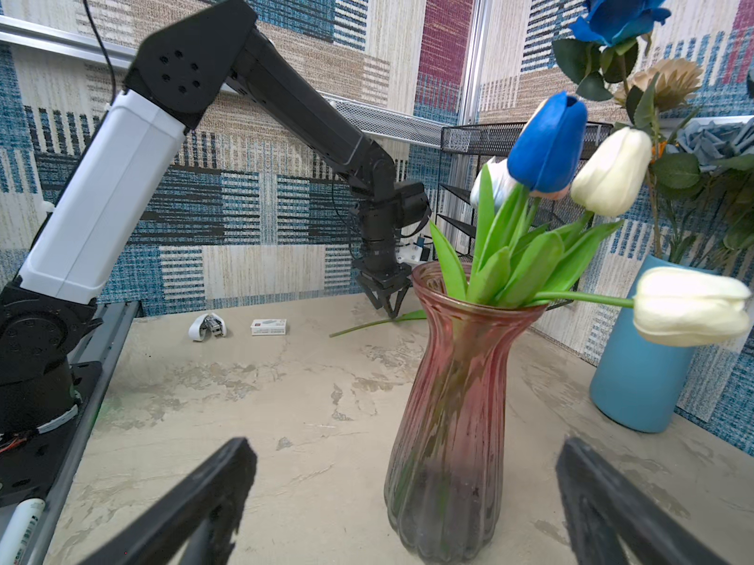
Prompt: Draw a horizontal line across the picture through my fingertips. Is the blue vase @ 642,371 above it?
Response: Yes.

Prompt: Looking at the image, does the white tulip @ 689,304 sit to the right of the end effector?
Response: Yes

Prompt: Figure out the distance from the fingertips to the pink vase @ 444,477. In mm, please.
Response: I estimate 177 millimetres.

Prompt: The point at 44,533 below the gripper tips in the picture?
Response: Yes.

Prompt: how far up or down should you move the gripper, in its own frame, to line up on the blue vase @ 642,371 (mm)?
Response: Go 198 millimetres down.

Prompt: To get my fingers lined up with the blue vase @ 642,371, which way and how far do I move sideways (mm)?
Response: Maybe 310 millimetres right.

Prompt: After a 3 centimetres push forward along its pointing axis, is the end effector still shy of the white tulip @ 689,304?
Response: Yes

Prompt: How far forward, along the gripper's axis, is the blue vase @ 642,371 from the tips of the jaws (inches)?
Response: Approx. 9.9 inches.

